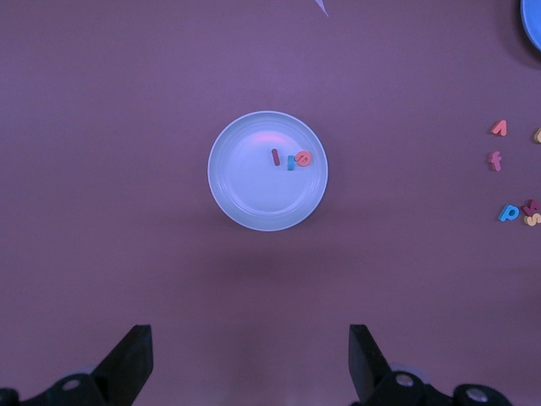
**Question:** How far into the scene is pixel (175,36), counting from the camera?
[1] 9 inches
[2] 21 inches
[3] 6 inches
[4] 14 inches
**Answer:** [2] 21 inches

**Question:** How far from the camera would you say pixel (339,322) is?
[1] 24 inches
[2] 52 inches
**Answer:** [1] 24 inches

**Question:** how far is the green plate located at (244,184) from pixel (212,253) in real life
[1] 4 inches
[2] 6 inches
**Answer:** [2] 6 inches

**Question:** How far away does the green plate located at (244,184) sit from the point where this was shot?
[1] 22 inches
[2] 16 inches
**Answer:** [1] 22 inches

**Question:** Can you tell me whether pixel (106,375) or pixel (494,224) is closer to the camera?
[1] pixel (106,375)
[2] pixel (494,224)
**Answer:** [1] pixel (106,375)

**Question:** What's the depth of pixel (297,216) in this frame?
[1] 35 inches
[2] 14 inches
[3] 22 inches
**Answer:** [3] 22 inches

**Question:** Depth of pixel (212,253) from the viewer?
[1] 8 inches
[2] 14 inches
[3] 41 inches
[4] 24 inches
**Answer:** [4] 24 inches

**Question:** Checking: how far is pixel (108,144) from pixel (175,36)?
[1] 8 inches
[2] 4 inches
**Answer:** [1] 8 inches

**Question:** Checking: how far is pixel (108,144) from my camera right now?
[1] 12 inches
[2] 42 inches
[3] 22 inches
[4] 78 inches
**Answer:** [3] 22 inches

